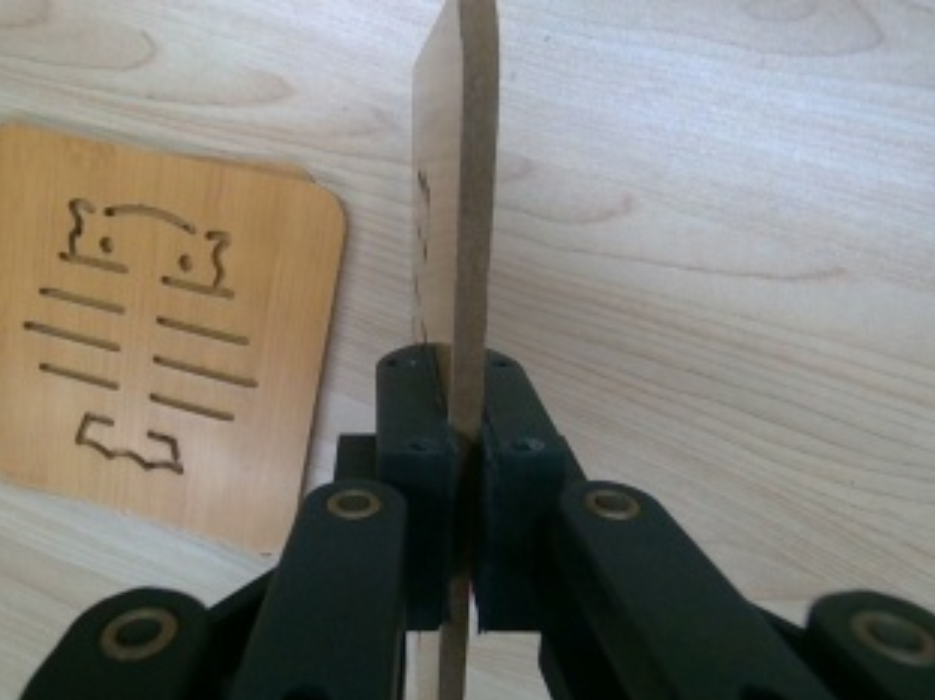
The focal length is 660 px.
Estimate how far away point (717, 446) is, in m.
0.215
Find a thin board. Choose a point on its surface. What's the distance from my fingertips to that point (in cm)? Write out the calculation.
Where the fingertips would meet: pixel (441, 398), depth ≈ 11.2 cm
Thin board: pixel (157, 256), depth ≈ 23.1 cm
Forward = object depth - fingertip depth = 23.1 - 11.2 = 11.9 cm
Right of the fingertips ≈ -9.1 cm
Down from the fingertips ≈ -4.3 cm
Straight-line distance = sqrt(forward^2 + right^2 + down^2) = sqrt(11.9^2 + (-9.1)^2 + (-4.3)^2) = 15.6 cm
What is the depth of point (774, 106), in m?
0.190
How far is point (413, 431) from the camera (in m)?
0.084
